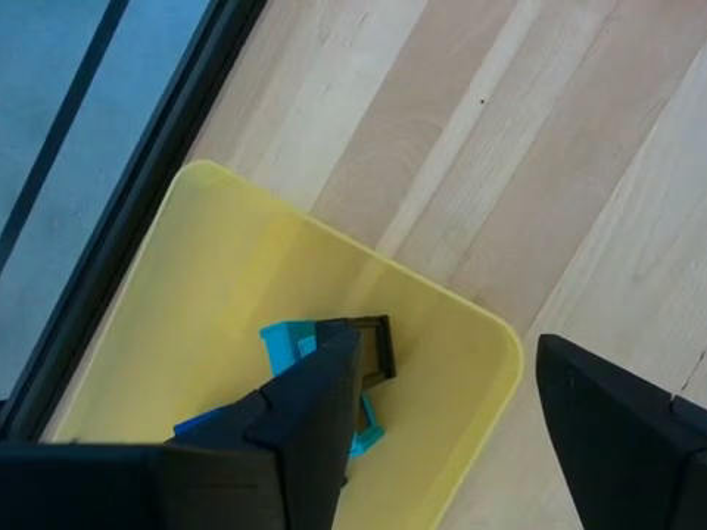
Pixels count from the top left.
Operator: Find the depth of pixel x=80, y=268.
Robot: 33 centimeters
Operator: Is pixel x=505, y=52 farther from the camera than pixel x=202, y=89, or is it the other way around?
Robot: pixel x=202, y=89
Operator: is pixel x=323, y=137 closer than 40 centimeters to the camera
Robot: yes
Operator: quick q: pixel x=317, y=448 farther from cam than pixel x=388, y=324?
Robot: no
Operator: In this photo, does pixel x=520, y=58 lie less than 16 centimeters from the point the shot was taken from?
Robot: no
Operator: Distance between pixel x=505, y=52 and pixel x=323, y=137 please
Robot: 11 centimeters
